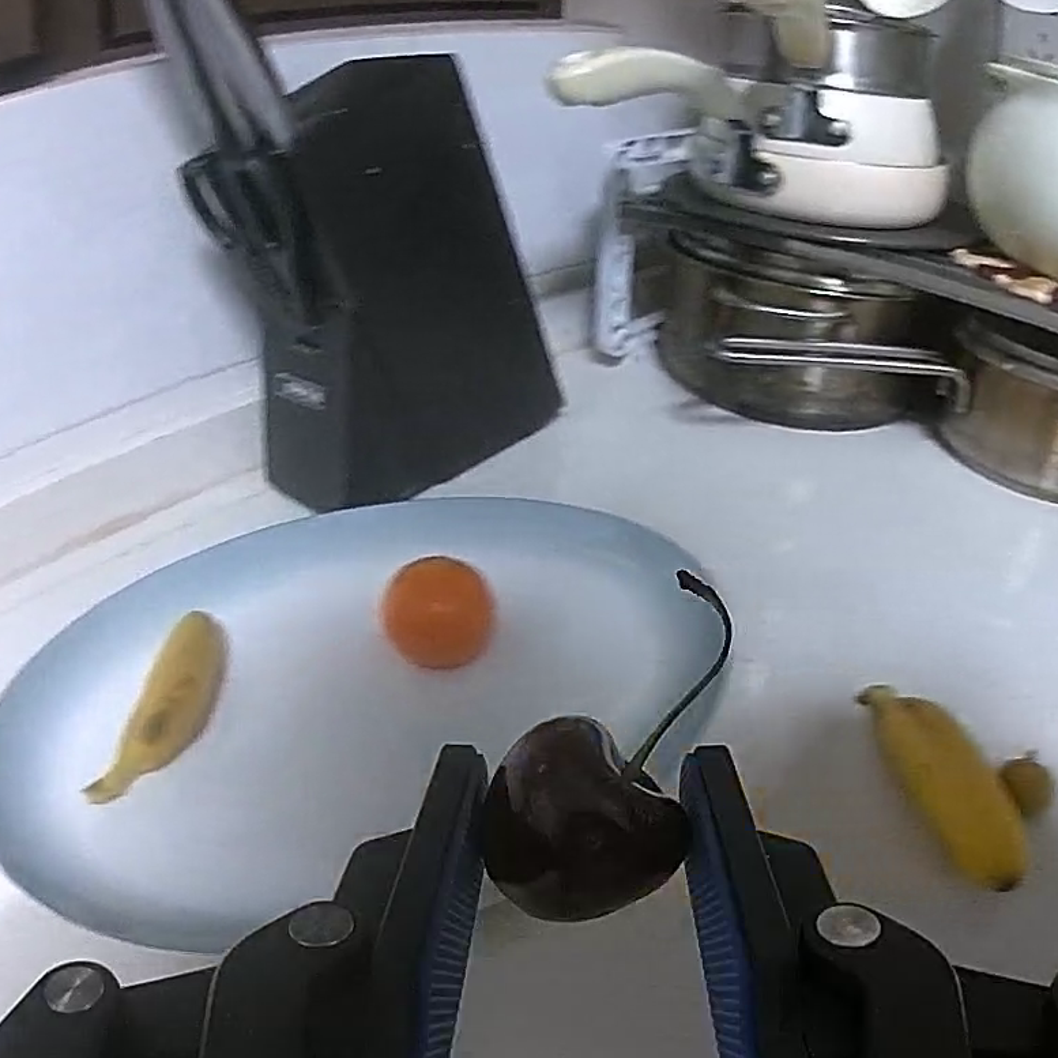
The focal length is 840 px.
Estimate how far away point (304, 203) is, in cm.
32.2
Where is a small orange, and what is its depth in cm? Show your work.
Pixel: (437, 612)
Edge pixels: (379, 614), (496, 614)
Size in pixels = 496 - 379 = 117 px
Actual size ~ 4.7 cm
Depth = focal length * actual size / size in pixels = 840 * 4.7 / 117 = 33.7 cm
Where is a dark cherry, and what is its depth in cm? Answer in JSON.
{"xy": [578, 836], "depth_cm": 10.6}
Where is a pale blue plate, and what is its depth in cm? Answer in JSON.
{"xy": [308, 858], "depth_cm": 25.9}
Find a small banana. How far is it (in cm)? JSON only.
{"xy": [164, 703], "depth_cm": 28.1}
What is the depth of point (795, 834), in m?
0.278
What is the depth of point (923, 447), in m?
0.521
